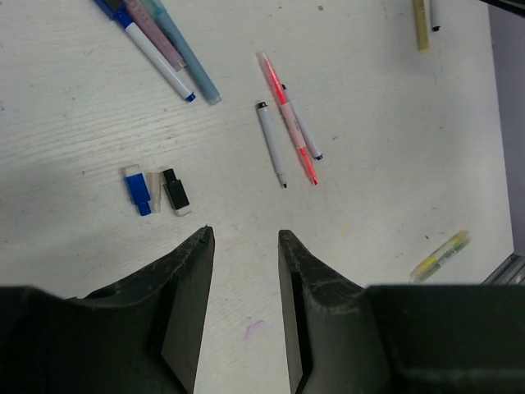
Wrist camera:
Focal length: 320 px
L/R offset from the gripper to the pink pen at 159,41 = Left 7 centimetres
the pale teal pen at 174,32 lateral offset from jaws = Left 6 centimetres
the white pen at 265,116 forward offset from the jaw tips along the gripper's pointing direction = 18 centimetres
gripper approach offset of the pale teal pen at 174,32 = 19 centimetres
the pink pen at 159,41 forward distance from tips along the gripper's pointing direction = 17 centimetres
